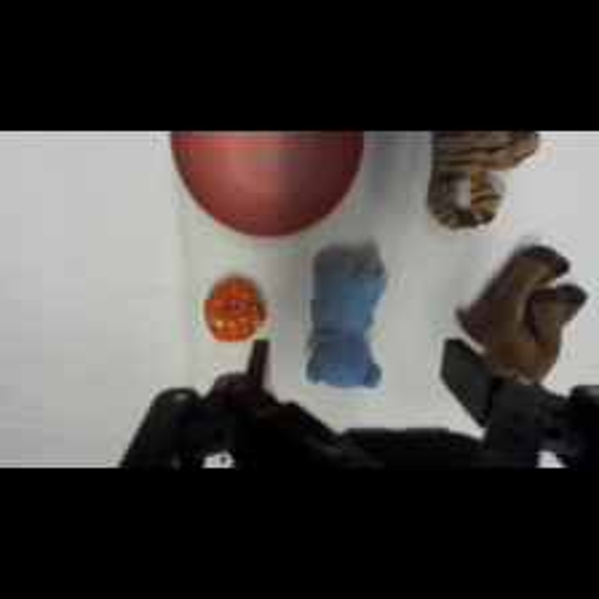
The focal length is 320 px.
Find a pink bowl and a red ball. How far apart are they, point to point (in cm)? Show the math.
Pink bowl: pixel (268, 177), depth ≈ 34.6 cm
Red ball: pixel (233, 308), depth ≈ 35.2 cm
Offset across the image ≈ 14.6 cm
Depth offset = 35.2 − 34.6 = 0.6 cm
Total distance = √(offset across the image² + depth offset²) = √(14.6² + 0.6²) = 14.6 cm
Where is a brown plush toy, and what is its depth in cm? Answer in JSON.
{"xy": [525, 311], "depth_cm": 37.4}
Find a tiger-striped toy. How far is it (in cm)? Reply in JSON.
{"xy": [474, 175], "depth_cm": 30.2}
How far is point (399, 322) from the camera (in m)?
0.407
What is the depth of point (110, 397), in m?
0.451
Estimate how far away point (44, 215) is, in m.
0.370
